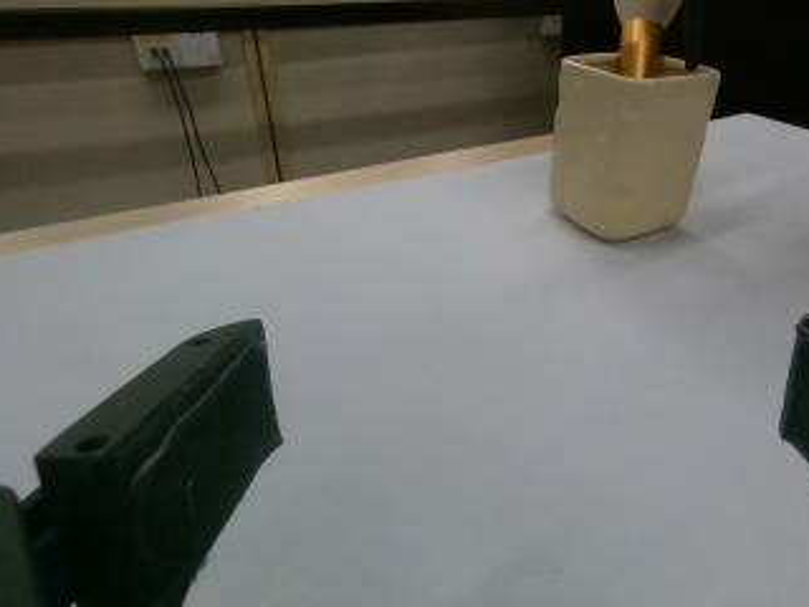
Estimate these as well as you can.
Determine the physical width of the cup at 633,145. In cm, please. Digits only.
9.8
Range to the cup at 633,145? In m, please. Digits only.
0.335
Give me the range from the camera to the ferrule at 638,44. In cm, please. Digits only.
36.6
